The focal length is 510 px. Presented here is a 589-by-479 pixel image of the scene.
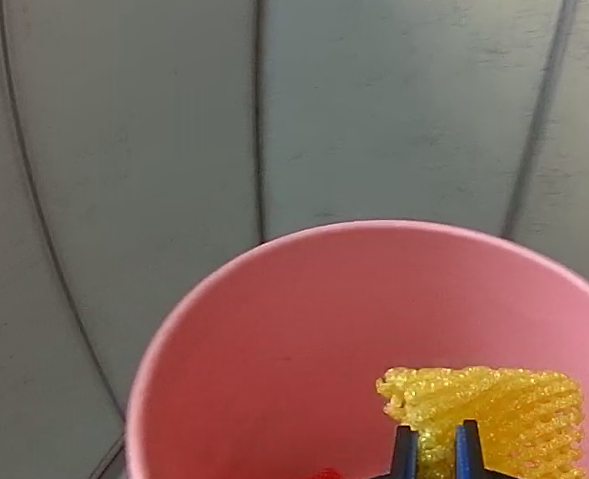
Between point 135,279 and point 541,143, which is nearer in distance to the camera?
point 541,143

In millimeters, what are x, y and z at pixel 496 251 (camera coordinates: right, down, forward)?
(104, 5, 251)

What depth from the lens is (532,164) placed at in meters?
0.558

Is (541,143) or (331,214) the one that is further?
(331,214)

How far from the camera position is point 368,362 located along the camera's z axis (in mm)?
294

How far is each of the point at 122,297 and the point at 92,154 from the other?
0.182 metres

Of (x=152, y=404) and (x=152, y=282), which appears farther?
(x=152, y=282)

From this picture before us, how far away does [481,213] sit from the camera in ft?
2.061

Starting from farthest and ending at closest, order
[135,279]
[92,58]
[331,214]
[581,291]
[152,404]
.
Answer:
[331,214] > [135,279] > [92,58] > [581,291] > [152,404]

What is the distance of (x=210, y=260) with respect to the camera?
0.743m

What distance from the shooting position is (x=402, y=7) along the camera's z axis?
546mm

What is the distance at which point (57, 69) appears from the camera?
1.362ft

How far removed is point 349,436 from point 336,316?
0.299 ft

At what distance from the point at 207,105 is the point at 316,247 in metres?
0.430

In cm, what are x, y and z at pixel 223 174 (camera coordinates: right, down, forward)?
(-10.1, -9.1, 71.2)

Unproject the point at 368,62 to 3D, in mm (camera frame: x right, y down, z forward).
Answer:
(82, -220, 607)

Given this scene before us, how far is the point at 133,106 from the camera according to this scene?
521 millimetres

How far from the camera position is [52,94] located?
422 mm

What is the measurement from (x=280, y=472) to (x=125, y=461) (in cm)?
46.1

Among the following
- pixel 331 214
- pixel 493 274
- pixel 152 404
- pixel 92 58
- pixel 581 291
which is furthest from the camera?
pixel 331 214

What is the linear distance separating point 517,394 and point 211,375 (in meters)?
0.143

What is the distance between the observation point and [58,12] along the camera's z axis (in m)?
0.392

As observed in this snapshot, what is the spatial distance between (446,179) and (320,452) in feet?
1.396
